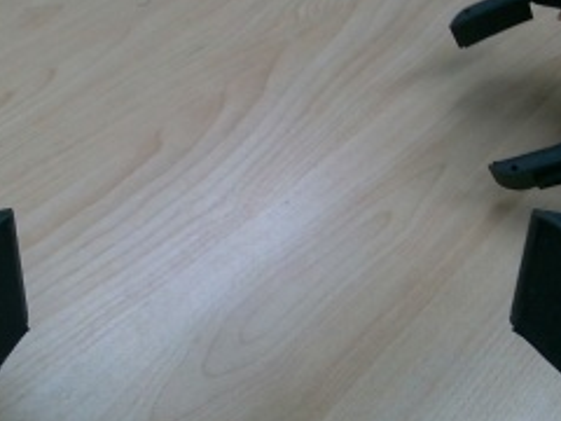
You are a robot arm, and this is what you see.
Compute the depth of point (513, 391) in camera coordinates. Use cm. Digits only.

22.6

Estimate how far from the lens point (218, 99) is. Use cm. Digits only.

31.8

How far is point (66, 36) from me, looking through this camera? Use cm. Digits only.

34.8

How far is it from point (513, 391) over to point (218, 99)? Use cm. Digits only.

21.9

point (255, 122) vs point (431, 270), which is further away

point (255, 122)

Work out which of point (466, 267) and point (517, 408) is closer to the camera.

point (517, 408)

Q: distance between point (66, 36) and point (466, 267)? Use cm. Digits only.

30.1

